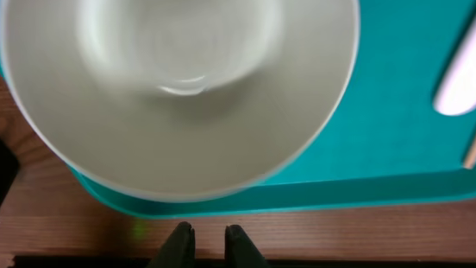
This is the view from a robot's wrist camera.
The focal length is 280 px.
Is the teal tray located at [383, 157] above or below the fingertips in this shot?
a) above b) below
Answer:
a)
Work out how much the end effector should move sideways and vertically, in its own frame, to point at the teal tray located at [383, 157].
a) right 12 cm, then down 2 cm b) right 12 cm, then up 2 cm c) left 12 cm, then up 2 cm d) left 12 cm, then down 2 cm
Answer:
a)
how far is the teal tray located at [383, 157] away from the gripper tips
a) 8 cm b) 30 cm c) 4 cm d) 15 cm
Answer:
d)
